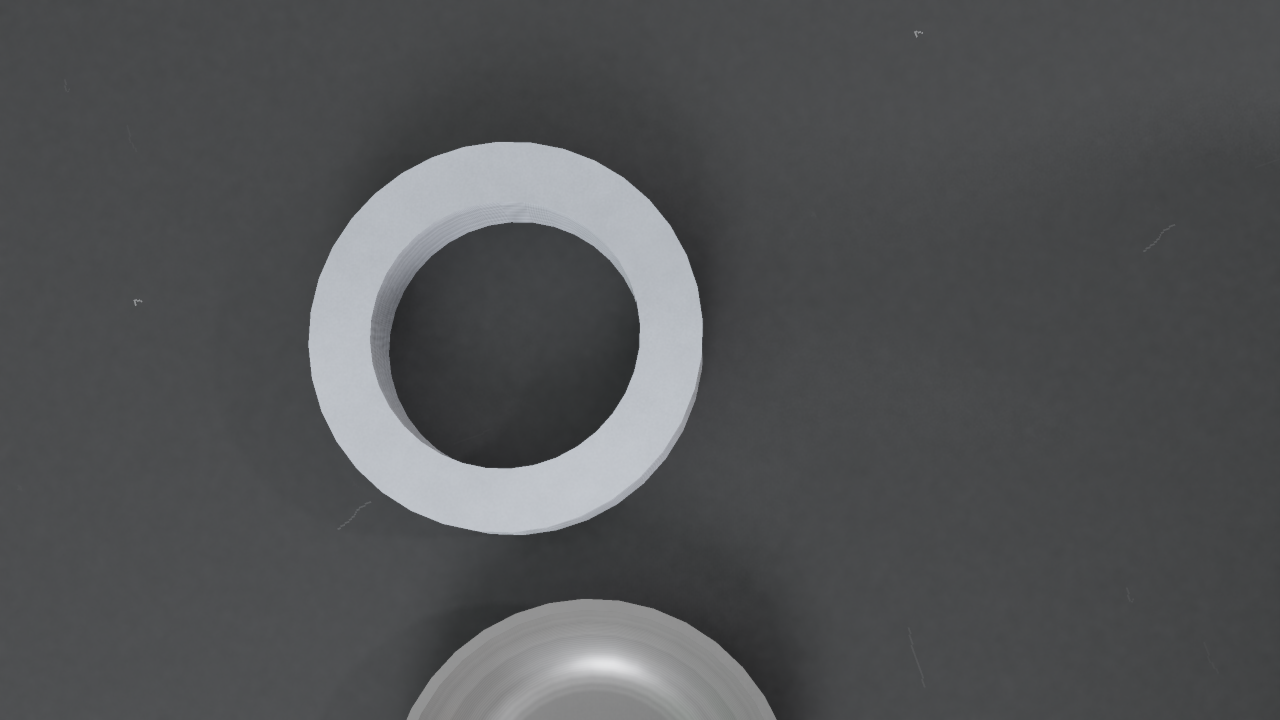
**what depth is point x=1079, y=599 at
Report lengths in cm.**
Approx. 40.2 cm

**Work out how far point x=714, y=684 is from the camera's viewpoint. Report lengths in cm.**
Approx. 39.0 cm

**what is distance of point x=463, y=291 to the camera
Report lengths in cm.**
Approx. 42.4 cm

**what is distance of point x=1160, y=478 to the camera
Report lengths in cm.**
Approx. 40.6 cm

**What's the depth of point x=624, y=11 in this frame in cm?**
Approx. 43.5 cm

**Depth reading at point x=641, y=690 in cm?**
Approx. 39.9 cm

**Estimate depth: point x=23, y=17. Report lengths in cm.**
Approx. 44.4 cm

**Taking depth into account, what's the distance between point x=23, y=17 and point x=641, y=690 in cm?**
Approx. 28.2 cm

